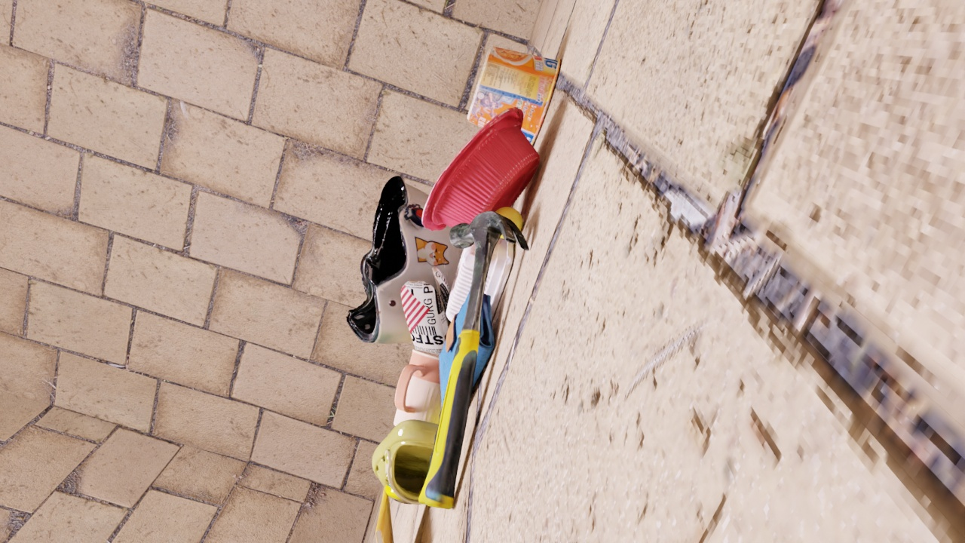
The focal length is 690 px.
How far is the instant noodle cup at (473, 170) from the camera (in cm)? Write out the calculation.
Opposite edges: (522, 113), (422, 225)
True size ≈ 19.4 cm
Apparent size = √((522 - 422)² + (225 - 113)²) = 150 px
Distance = focal length · true size / apparent size = 690 · 19.4 / 150 = 89.2 cm
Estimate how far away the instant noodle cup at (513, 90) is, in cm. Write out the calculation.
Opposite edges: (557, 60), (530, 143)
True size ≈ 13.8 cm
Apparent size = √((557 - 530)² + (143 - 60)²) = 87 px
Distance = focal length · true size / apparent size = 690 · 13.8 / 87 = 109.4 cm
